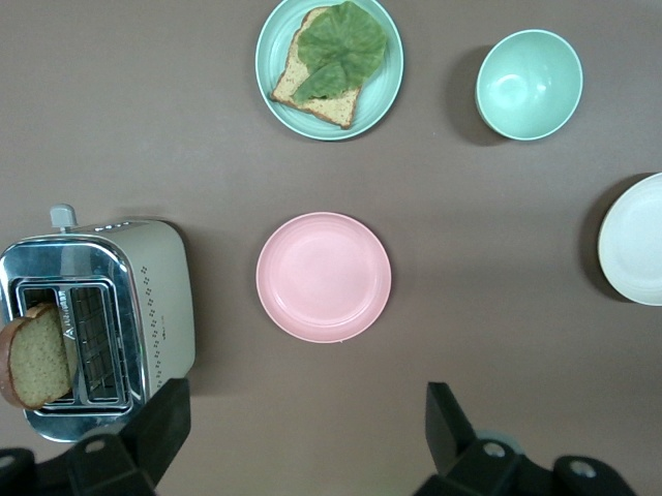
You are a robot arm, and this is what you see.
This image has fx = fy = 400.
Estimate the distance from the camera to the pink plate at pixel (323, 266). (Unit: inches)
23.9 inches
